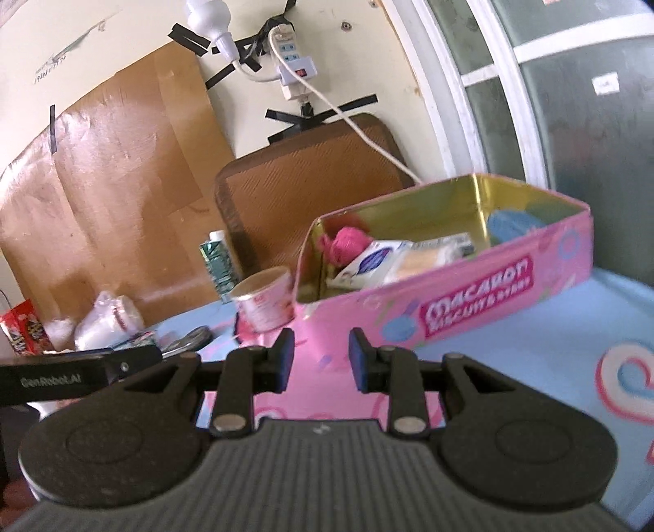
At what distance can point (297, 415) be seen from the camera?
221 millimetres

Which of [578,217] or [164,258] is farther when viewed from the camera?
[164,258]

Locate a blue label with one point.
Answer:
[374,260]

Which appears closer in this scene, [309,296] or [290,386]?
[290,386]

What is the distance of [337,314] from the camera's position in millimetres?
234

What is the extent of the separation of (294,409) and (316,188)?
0.42 metres

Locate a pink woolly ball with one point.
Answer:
[347, 241]

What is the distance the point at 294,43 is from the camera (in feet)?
1.53

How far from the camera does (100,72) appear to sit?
17.85 inches

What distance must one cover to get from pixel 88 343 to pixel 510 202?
0.80m

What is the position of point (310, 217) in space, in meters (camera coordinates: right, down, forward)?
(-0.017, -0.084, 0.572)

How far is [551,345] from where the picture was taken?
0.18 metres

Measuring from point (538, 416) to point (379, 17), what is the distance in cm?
71.9

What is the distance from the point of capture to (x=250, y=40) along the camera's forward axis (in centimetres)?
48.3

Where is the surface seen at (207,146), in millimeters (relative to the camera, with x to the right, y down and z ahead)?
(-214, -220, 528)

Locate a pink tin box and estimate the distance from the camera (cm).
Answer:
(470, 303), 22.5 cm

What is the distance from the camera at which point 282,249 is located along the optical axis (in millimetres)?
587

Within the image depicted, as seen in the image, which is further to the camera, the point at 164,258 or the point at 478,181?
the point at 164,258

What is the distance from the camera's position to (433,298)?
0.23 metres

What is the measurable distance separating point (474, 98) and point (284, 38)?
37.1 centimetres
